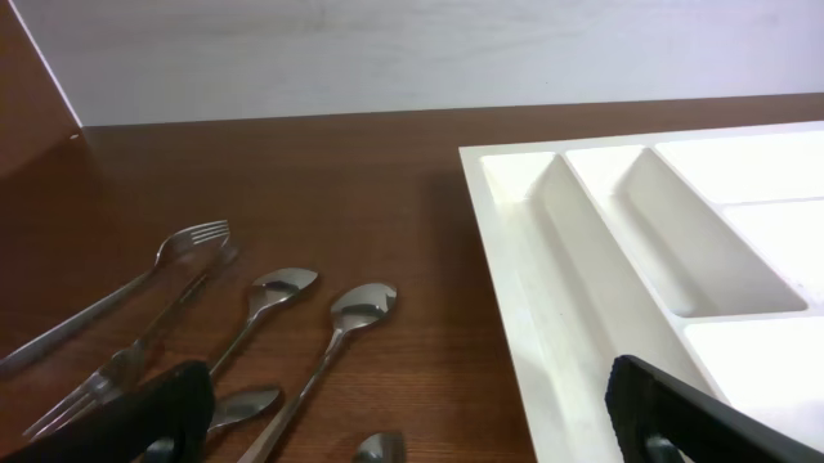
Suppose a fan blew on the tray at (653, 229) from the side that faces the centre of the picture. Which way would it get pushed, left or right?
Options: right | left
right
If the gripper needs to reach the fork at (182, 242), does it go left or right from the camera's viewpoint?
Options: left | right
left
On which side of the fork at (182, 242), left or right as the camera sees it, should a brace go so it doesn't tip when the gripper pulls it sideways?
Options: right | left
right
